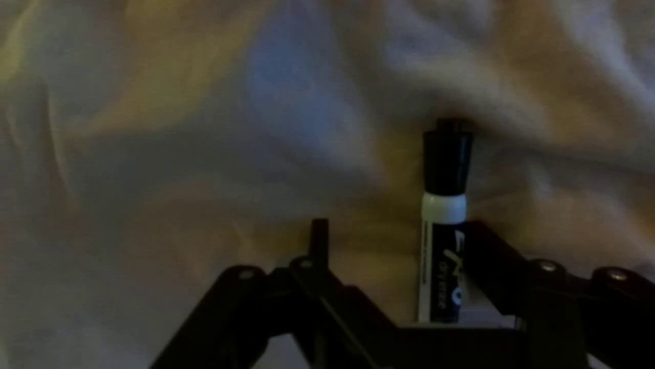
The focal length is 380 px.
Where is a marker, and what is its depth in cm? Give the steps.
Location: (446, 141)
Edges: (422, 220), (463, 221)
Apparent size = sqrt((463 - 422)^2 + (221 - 220)^2) = 41 px
Actual size: about 1.6 cm
Distance from the camera = focal length * actual size / apparent size = 380 * 1.6 / 41 = 14.8 cm
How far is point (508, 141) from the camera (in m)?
0.147
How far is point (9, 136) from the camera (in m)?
0.190
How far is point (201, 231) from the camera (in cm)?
18.7
